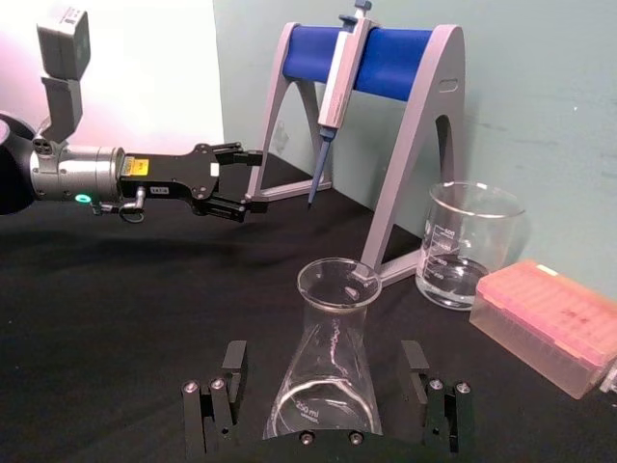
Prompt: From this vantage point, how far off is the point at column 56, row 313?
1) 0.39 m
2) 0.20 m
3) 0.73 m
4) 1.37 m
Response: 1) 0.39 m

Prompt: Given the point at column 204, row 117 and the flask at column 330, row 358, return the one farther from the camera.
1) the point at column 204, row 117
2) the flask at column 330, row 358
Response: 1) the point at column 204, row 117

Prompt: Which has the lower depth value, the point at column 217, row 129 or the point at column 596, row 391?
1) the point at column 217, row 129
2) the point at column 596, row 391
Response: 2) the point at column 596, row 391

